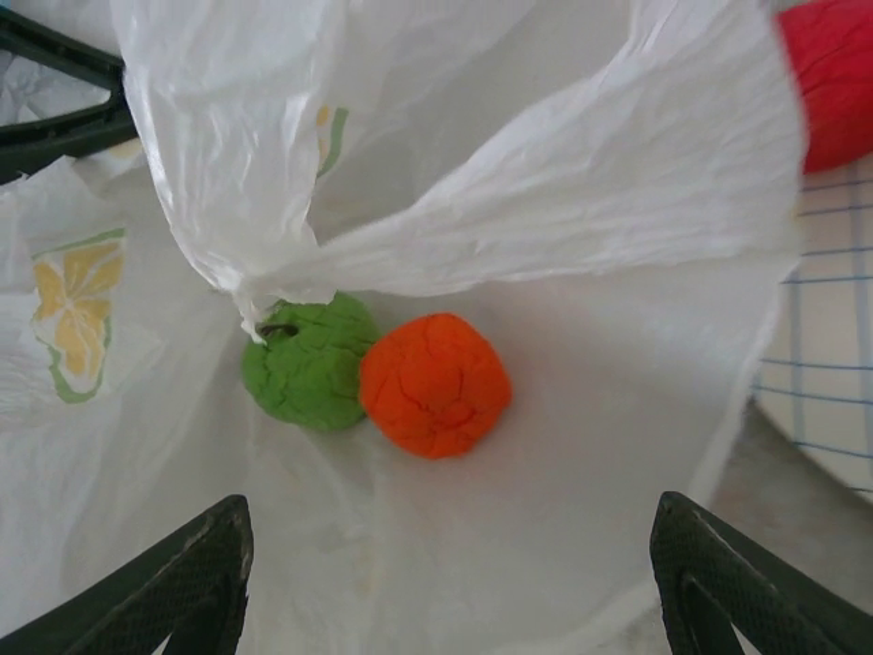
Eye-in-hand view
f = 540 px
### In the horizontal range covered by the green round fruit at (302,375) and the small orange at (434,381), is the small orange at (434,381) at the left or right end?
right

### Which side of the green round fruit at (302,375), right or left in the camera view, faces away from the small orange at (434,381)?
left

